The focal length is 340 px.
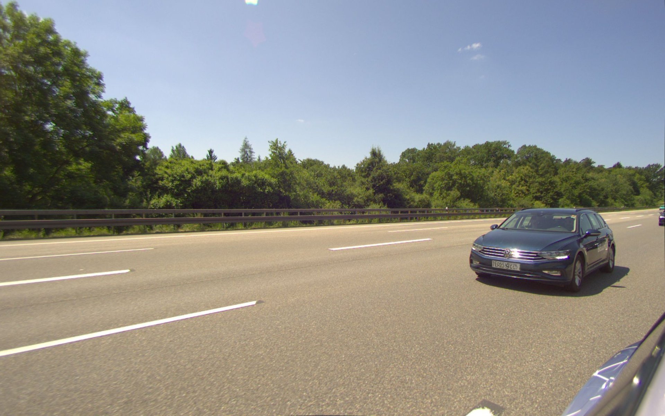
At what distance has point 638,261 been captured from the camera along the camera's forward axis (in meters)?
9.19

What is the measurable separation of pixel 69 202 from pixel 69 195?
1.56 feet

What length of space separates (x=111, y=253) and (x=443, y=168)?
50791 mm

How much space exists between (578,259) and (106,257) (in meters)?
10.8

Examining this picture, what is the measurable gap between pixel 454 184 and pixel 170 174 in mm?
40951

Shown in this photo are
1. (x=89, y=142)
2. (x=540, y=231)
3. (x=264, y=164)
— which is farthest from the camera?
(x=264, y=164)

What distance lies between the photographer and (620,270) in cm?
779

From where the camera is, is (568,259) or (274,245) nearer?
(568,259)

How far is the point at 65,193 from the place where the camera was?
64.5 ft

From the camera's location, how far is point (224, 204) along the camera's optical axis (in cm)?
2447

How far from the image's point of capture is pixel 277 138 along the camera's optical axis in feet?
90.3

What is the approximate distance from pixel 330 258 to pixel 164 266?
4.05m

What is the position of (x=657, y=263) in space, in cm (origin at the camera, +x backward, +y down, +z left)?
(-892, 148, -854)

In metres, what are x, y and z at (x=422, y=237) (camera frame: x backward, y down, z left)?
(-15.43, 1.44, -4.24)

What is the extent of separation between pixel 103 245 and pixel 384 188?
29.1 m

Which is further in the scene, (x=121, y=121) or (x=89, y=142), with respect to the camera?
(x=121, y=121)

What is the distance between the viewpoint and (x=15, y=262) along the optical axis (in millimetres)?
8171

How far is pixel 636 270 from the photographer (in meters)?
7.82

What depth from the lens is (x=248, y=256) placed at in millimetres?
9811

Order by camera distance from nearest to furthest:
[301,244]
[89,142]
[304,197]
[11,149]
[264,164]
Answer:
[301,244] < [11,149] < [89,142] < [304,197] < [264,164]

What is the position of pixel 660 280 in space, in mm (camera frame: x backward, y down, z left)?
(-6841, 1469, -6611)

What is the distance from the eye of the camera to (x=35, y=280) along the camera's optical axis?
6.46m

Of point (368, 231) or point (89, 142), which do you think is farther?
point (89, 142)
